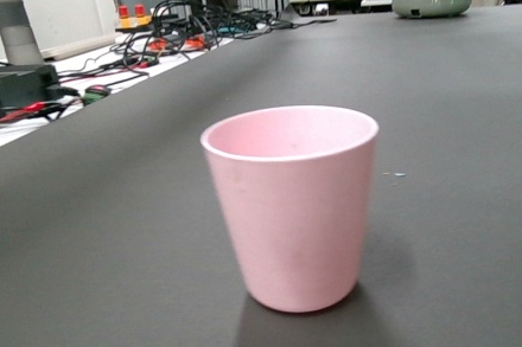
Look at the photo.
Can you estimate how wide the pink cup actually is?
a. 3.2 cm b. 6.4 cm
b
Give me the longest visible dimension of the pink cup.
a. 15.8 cm b. 25.2 cm c. 9.9 cm
c
What's the distance from my viewpoint to the pink cup?
a. 16.9 cm b. 35.8 cm
a
